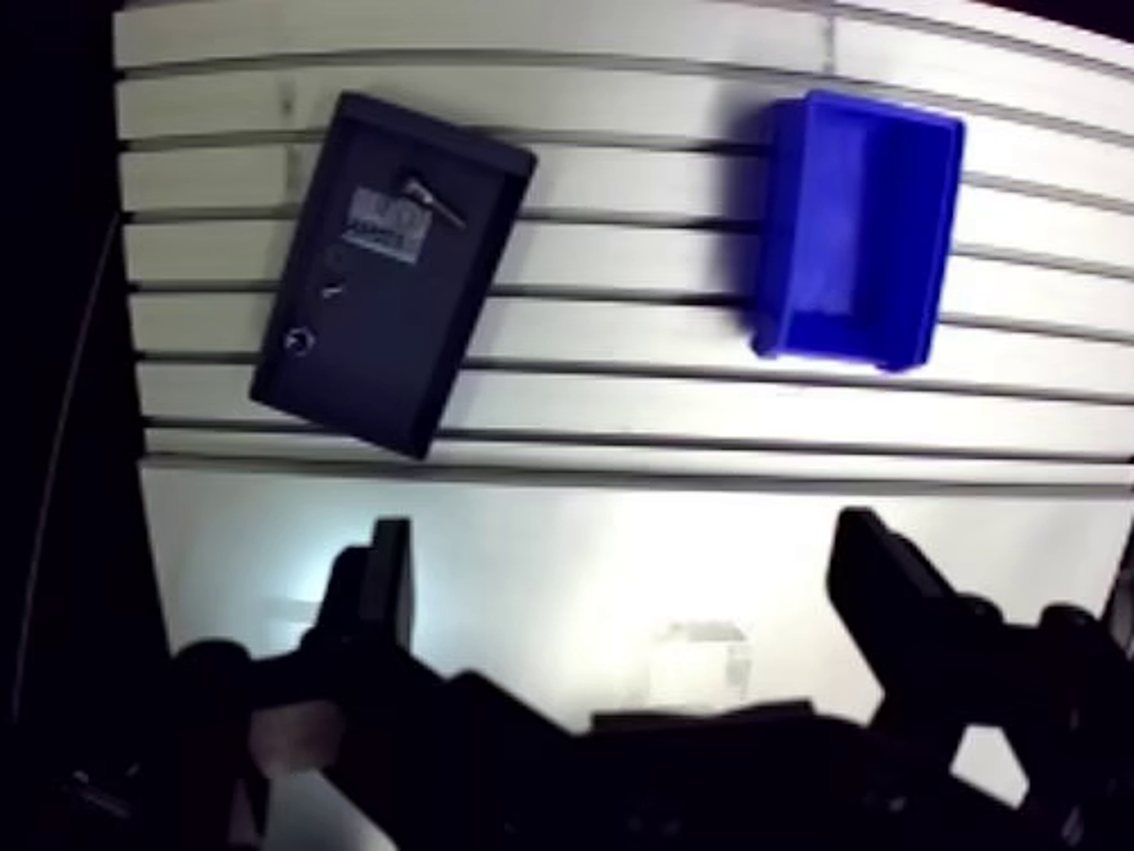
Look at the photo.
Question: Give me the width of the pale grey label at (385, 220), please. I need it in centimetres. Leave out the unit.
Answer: 4.9

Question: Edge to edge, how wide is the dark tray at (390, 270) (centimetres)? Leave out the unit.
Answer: 12.5

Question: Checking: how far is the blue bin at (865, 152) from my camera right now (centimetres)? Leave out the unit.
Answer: 50.3

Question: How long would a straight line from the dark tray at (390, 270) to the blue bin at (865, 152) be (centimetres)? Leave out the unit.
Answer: 32.1

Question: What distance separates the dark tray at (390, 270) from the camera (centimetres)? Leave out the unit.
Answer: 54.8

